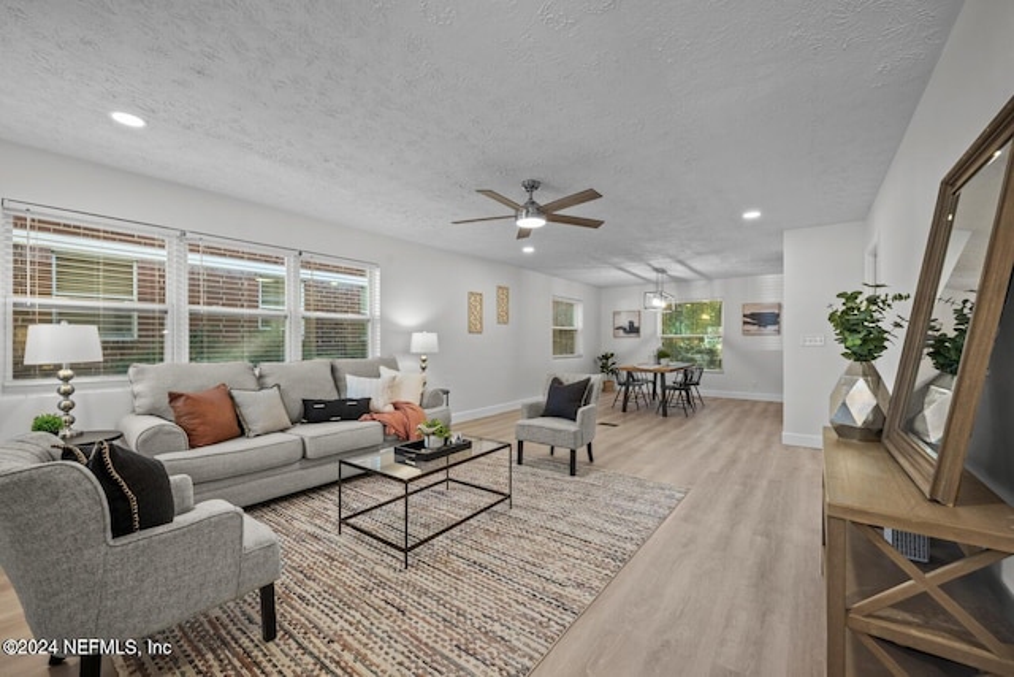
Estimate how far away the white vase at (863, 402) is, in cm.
193.5
